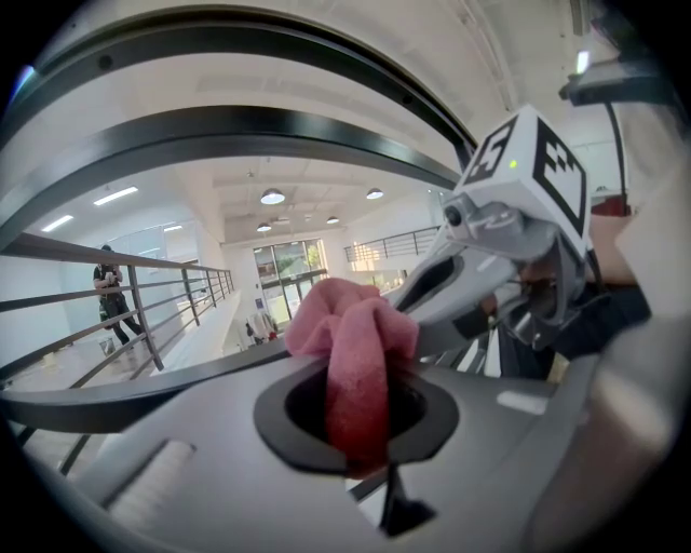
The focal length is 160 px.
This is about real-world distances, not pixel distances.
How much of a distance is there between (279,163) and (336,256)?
5.140 meters

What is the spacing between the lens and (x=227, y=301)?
11.508 feet

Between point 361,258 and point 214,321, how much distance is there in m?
6.242

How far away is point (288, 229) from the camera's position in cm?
703.7

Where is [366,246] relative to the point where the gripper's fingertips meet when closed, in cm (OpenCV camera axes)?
(82.5, -108.2, 705.1)

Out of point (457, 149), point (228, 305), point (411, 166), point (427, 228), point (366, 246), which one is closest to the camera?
point (411, 166)

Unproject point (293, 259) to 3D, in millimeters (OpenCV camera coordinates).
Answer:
(-2637, -483, 7578)

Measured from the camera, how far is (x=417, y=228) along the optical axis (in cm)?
524.9

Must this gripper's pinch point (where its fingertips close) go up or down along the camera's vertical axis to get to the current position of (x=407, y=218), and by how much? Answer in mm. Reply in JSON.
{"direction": "up", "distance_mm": 1886}

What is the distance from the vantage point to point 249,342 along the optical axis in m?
5.978

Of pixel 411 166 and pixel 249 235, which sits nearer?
pixel 411 166

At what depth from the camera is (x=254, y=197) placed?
476.2 cm

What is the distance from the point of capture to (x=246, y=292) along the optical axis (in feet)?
20.135

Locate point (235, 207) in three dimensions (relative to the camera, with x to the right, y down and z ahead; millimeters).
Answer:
(-4048, -2240, 4989)

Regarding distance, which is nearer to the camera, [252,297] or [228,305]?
[228,305]

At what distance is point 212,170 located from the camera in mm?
2888

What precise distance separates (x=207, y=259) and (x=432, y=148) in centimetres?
687.2

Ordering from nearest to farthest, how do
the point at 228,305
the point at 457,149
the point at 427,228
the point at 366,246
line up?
the point at 457,149 → the point at 228,305 → the point at 427,228 → the point at 366,246

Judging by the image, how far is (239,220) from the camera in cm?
584.8

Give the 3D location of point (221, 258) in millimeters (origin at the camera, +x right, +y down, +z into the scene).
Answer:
(-4802, -422, 5280)

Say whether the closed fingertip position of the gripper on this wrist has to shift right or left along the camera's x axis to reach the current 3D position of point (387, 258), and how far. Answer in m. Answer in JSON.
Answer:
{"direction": "right", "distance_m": 1.568}

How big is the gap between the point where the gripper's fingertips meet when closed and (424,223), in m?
5.748

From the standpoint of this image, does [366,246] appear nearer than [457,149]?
No

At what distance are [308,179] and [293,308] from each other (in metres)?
5.645

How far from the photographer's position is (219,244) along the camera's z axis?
5.254 metres

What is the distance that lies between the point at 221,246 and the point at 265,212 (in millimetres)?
2227

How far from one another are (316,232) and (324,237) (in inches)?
18.43
